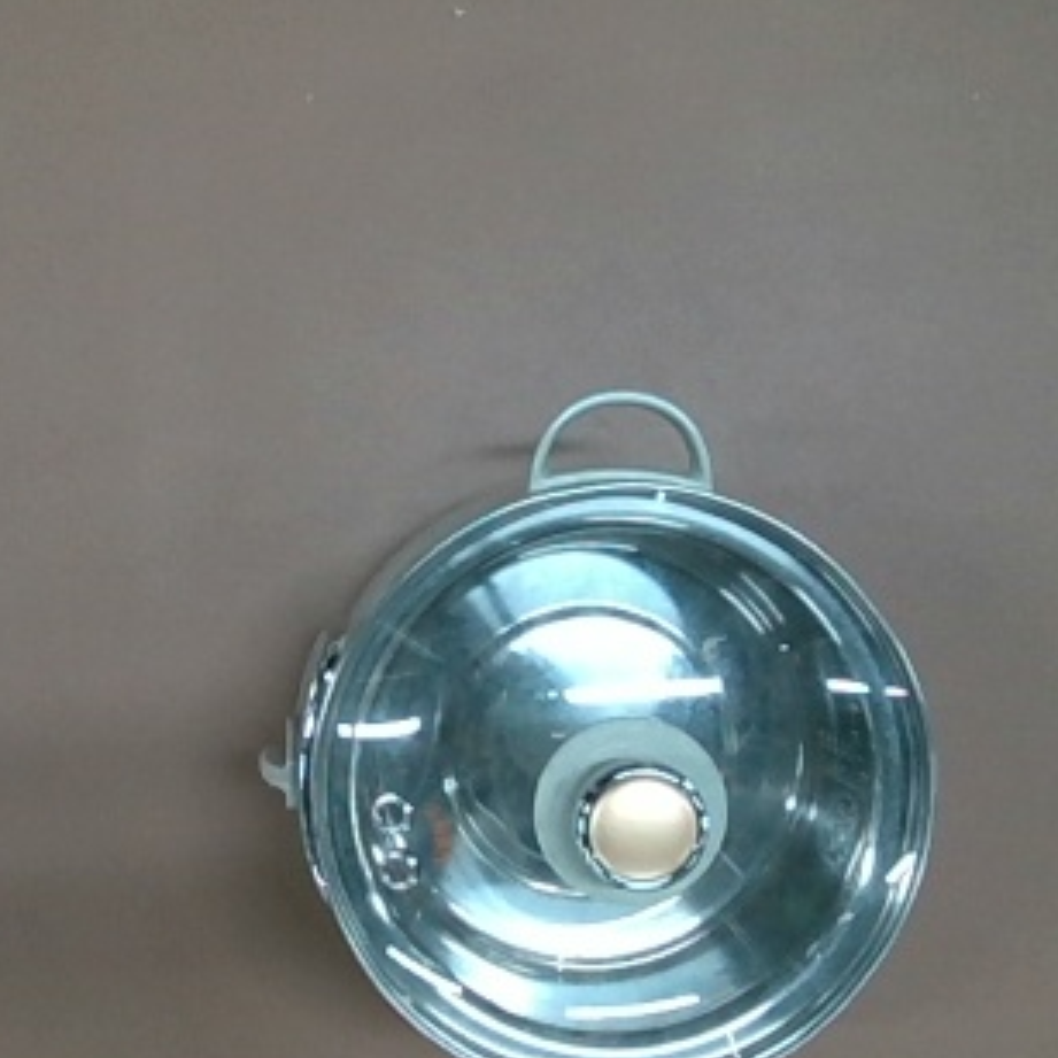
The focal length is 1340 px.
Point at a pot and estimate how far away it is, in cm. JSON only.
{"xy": [597, 770], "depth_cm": 47.1}
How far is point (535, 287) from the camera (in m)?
0.636
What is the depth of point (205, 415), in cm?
64.0
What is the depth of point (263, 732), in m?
0.648
